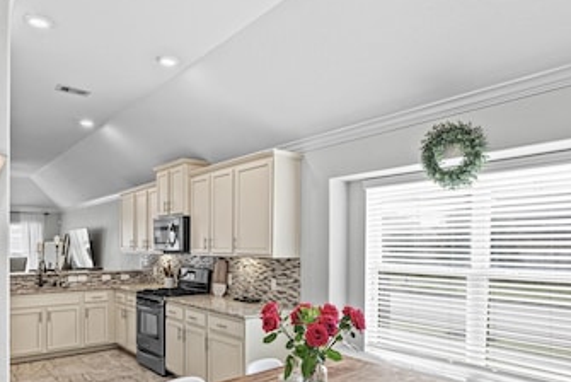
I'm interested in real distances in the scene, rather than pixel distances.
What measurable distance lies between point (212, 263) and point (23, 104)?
8.74ft

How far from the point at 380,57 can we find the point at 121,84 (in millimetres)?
2399

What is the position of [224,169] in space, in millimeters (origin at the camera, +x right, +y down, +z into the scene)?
(-650, -194, 4546)

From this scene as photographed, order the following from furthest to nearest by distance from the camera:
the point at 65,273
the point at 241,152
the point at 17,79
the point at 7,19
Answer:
the point at 65,273, the point at 241,152, the point at 17,79, the point at 7,19

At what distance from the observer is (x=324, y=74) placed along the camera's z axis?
3236 millimetres

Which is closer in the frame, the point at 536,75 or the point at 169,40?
the point at 536,75

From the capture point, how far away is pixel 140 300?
16.4 feet

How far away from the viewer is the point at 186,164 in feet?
16.6

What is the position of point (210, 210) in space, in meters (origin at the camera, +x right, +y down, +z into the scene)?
(-0.83, 0.24, 4.71)

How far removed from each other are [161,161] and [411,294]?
364 centimetres

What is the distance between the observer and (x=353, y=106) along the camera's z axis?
3400 mm

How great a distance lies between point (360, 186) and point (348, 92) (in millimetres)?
845

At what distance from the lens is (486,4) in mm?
2343

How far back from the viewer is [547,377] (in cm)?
251

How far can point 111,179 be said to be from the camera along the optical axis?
6.82m

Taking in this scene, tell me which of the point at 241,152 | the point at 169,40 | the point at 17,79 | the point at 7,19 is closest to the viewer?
the point at 7,19

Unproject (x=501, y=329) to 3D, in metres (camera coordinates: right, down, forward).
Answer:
(1.41, 0.92, 2.76)

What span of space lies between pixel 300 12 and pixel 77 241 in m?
6.95

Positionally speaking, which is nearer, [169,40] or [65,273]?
[169,40]

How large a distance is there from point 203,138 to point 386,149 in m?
2.15

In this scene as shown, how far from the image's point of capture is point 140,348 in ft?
16.2

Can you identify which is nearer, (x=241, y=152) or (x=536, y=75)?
(x=536, y=75)

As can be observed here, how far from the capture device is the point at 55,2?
273 cm
